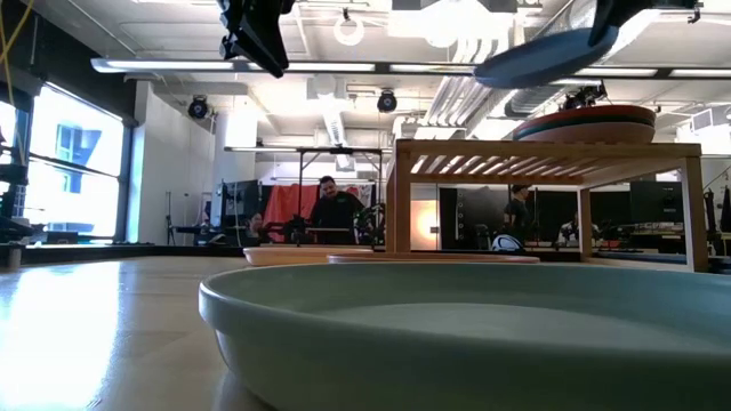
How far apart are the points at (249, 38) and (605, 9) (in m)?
0.504
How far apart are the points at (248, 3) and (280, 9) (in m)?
0.040
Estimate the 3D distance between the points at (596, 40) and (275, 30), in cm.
46.4
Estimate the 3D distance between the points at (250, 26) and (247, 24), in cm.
0.5
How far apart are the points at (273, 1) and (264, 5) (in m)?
0.015
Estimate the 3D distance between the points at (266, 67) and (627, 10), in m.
0.505
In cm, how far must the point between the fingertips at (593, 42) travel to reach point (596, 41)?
0.8
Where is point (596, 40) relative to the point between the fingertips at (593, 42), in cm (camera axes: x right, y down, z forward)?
0.0, 0.1, -0.9
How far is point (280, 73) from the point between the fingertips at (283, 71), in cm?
1.1
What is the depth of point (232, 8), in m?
0.481
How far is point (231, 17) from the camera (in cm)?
50.0
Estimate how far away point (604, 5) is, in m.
0.532
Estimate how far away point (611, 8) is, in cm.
51.2
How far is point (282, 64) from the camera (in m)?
0.500
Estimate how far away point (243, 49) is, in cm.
51.3
